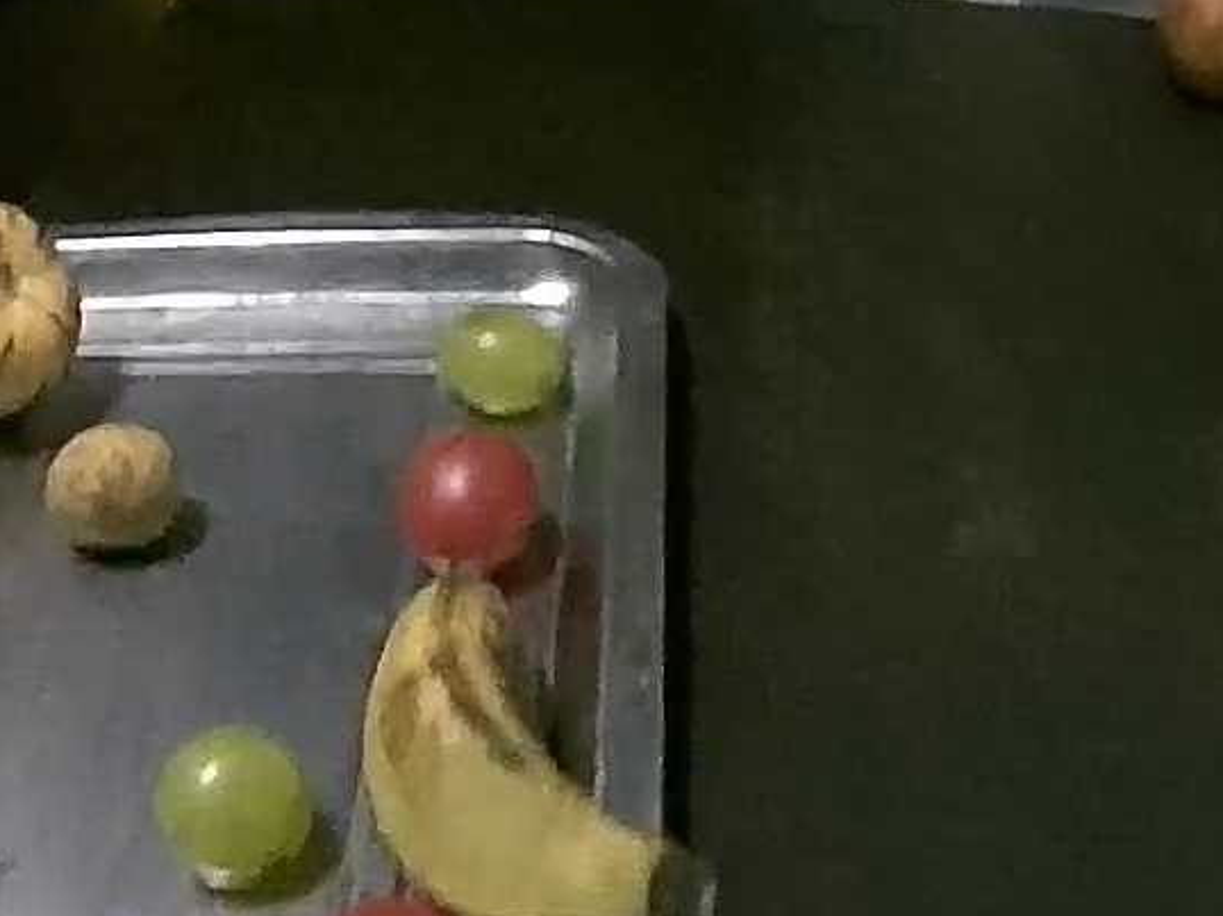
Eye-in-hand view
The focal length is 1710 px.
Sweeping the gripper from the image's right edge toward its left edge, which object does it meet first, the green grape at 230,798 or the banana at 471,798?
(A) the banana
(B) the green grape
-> A
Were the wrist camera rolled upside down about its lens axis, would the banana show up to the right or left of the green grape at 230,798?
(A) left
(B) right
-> A
